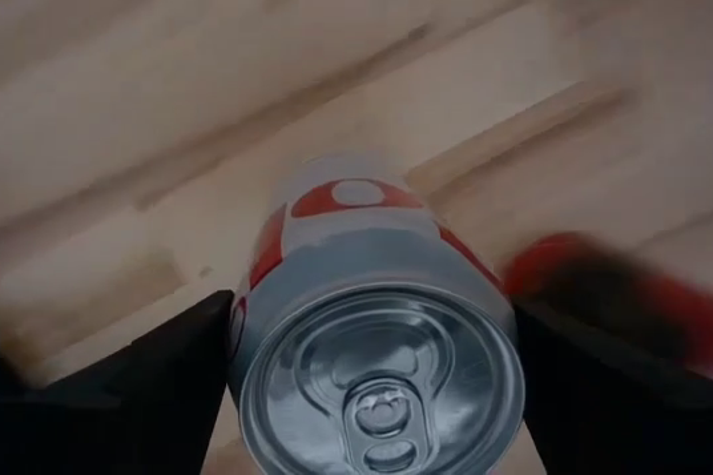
1. how far away is the can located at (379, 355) from the camera in this shot
I need it in centimeters. Answer in JSON.
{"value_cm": 8.5}
